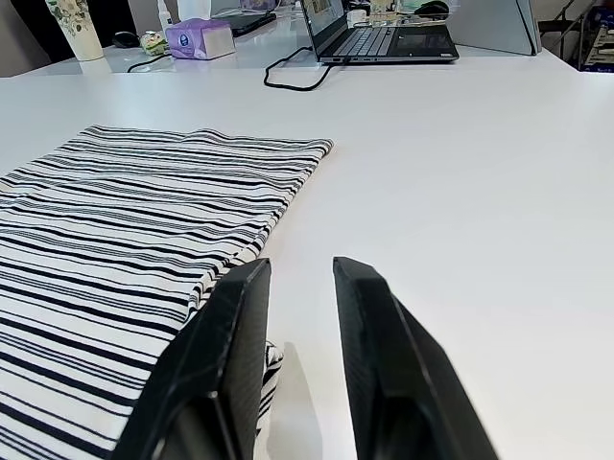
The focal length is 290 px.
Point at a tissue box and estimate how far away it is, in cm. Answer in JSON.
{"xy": [201, 37], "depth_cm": 62.0}
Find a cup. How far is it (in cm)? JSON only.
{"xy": [77, 24], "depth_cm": 68.1}
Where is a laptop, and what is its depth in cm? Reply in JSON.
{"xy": [385, 34], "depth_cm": 66.6}
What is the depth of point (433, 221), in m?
0.219
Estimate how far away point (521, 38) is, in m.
0.515
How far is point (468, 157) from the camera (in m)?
0.280
